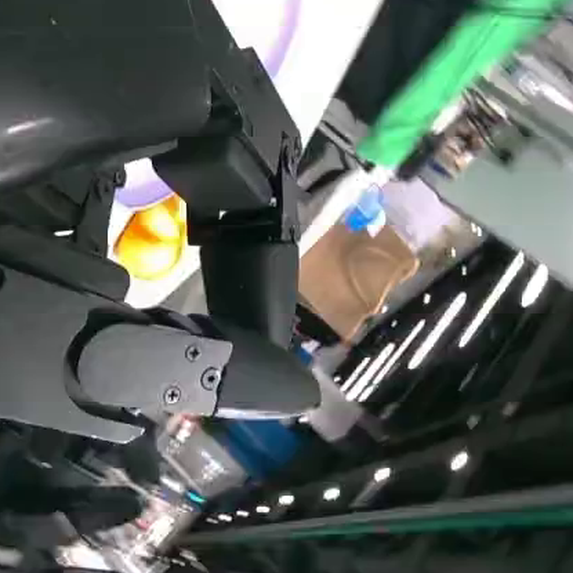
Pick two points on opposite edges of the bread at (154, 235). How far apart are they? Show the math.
True size: about 6.2 cm
Opposite edges: (129, 220), (183, 254)
Size in the image = sqrt((183 - 129)^2 + (254 - 220)^2) = 64 px
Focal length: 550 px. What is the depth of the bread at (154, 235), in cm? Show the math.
Depth = focal length * true size / size in the image = 550 * 6.2 / 64 = 53.3 cm
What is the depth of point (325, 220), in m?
1.283
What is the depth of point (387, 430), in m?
5.213
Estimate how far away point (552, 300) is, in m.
4.208
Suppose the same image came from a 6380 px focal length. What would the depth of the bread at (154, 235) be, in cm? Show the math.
Depth = focal length * true size / size in the image = 6380 * 6.2 / 64 = 618.1 cm
